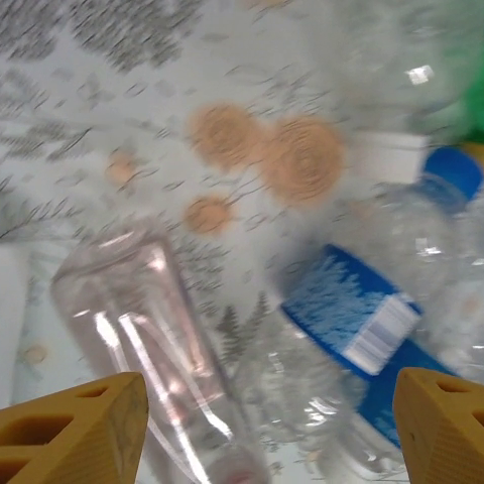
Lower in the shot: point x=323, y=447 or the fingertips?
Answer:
Point x=323, y=447.
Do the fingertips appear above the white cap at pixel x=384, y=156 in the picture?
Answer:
No.
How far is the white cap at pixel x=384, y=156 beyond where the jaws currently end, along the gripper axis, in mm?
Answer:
About 100 mm.
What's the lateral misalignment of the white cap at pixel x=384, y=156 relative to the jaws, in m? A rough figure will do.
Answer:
0.05 m to the right.
